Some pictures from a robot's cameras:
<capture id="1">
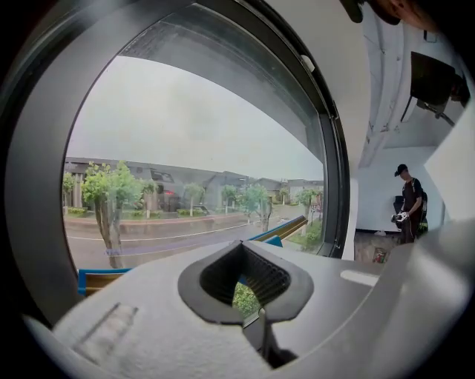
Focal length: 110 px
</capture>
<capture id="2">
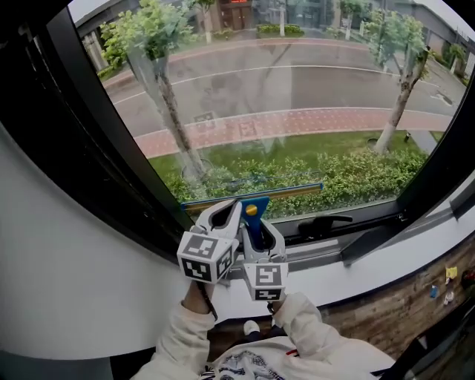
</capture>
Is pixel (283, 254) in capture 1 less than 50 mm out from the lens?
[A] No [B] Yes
A
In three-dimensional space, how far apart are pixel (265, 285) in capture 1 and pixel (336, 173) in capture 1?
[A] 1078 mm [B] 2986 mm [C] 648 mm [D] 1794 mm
C
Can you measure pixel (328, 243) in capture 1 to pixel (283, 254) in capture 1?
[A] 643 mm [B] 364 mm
A
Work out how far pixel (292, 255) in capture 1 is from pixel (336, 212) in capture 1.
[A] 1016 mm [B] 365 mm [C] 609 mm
C
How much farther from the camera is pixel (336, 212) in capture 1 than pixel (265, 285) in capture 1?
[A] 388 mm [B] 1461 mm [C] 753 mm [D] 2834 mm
A
